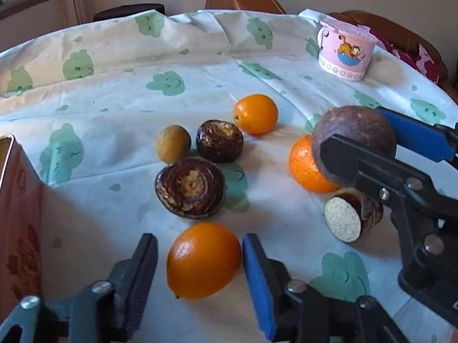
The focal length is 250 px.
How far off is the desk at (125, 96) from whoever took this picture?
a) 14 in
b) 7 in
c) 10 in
c) 10 in
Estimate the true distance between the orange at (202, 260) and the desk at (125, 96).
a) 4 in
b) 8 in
b) 8 in
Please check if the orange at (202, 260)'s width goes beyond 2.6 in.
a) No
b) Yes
a) No
